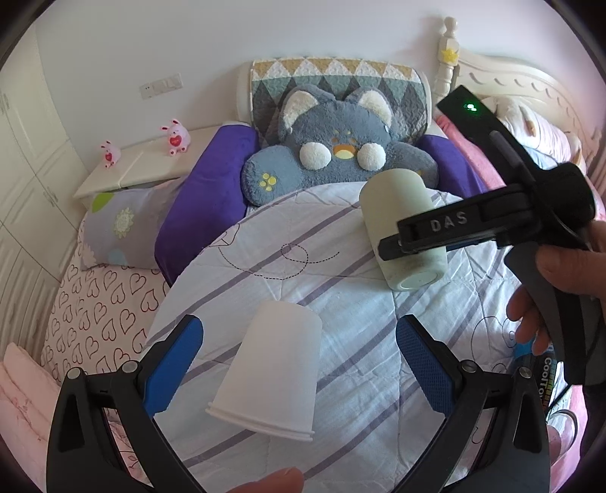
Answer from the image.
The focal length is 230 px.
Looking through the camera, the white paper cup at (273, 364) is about 0.129 metres away.
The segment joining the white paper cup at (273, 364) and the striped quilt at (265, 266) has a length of 0.124 metres.
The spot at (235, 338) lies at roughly 0.196 metres from the camera.
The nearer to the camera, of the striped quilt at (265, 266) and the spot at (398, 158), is the striped quilt at (265, 266).
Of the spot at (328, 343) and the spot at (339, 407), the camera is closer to the spot at (339, 407).
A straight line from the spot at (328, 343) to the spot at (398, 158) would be 0.665 metres long.
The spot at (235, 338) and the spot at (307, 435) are 0.113 metres apart.
